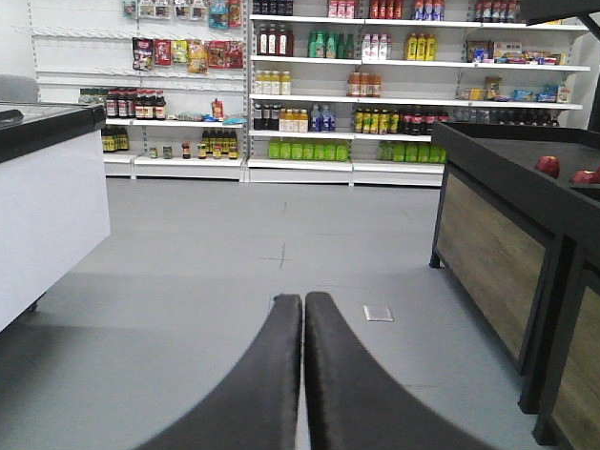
Between the point at (x=375, y=307) and the point at (x=53, y=36), the lens is nearest to the point at (x=375, y=307).
Measured from the camera, the point at (x=142, y=347) is 5.7 ft away.
From where the picture was taken, the point at (x=537, y=68) is about 12.3 ft away.
Of the point at (x=86, y=303) and the point at (x=211, y=24), the one with the larger depth is the point at (x=211, y=24).
distance from the point at (x=375, y=307) to the point at (x=53, y=36) is roughly 12.0 ft
The depth of the point at (x=435, y=283) is 7.6 ft.
